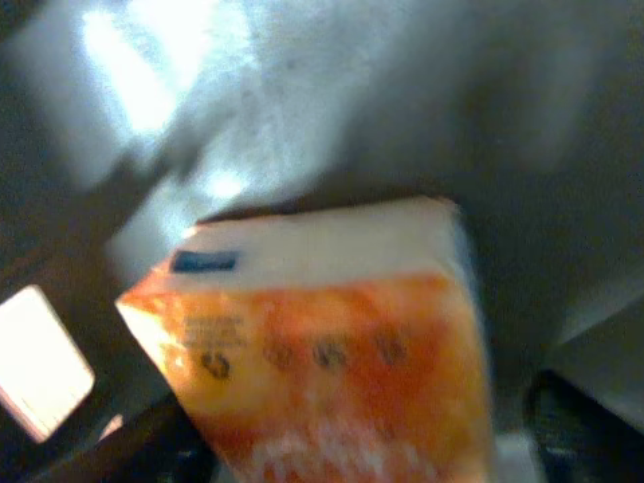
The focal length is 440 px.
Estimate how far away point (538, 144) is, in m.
0.071
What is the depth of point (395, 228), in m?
0.072
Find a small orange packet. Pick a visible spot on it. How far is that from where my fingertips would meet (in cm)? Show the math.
Where the fingertips would meet: pixel (367, 396), depth ≈ 9.5 cm
Small orange packet: pixel (302, 319), depth ≈ 6.2 cm
Forward = object depth - fingertip depth = 6.2 - 9.5 = -3.3 cm
Right of the fingertips ≈ -0.9 cm
Down from the fingertips ≈ -2.3 cm
Distance = sqrt(forward^2 + right^2 + down^2) = sqrt((-3.3)^2 + (-0.9)^2 + (-2.3)^2) = 4.1 cm
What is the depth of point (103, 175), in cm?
8.5
